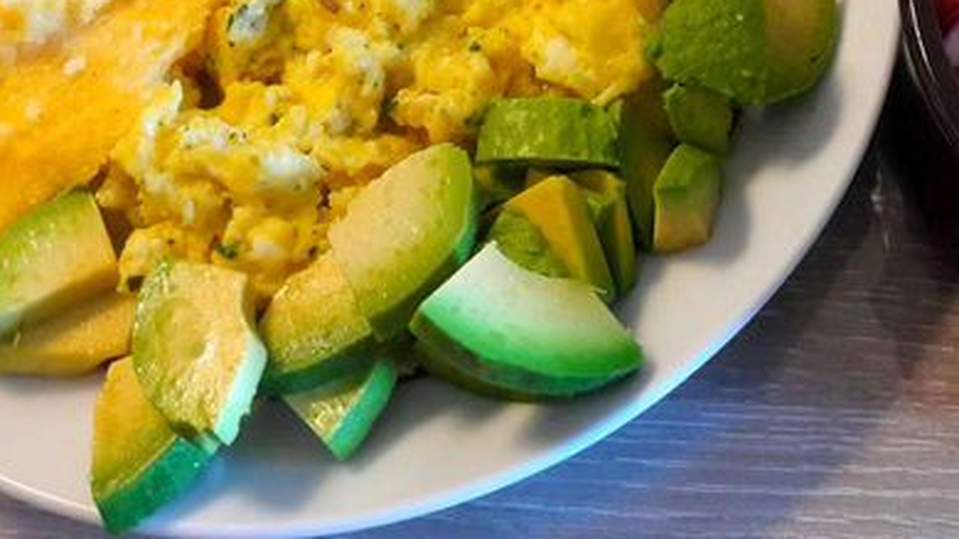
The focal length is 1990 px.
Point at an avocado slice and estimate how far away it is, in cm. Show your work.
Pixel: (520, 333)
Edge pixels: (416, 313), (640, 355)
Size in the image = √((640 − 416)² + (355 − 313)²) = 228 px
Actual size ≈ 5.3 cm
Distance = focal length × actual size ÷ size in the image = 1990 × 5.3 ÷ 228 = 46.3 cm
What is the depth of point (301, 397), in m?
0.47
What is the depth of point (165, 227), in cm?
50.7
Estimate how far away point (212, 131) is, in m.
0.51
